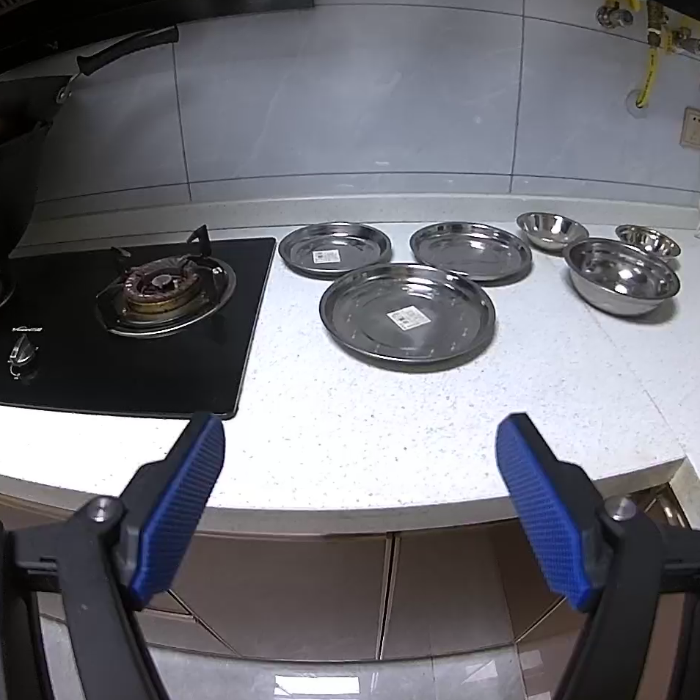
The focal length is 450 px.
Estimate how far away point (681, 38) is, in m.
0.57
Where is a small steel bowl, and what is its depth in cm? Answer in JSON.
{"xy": [617, 277], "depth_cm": 58.0}
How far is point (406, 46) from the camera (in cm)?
62.3
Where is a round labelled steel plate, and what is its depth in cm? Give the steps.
Position in the image: (405, 314)
Edges: (322, 296), (493, 332)
Apparent size = sqrt((493 - 322)^2 + (332 - 296)^2) = 175 px
Physical size ≈ 20.3 cm
Depth = focal length * physical size / apparent size = 450 * 20.3 / 175 = 52.2 cm
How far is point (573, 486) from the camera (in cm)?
8.0
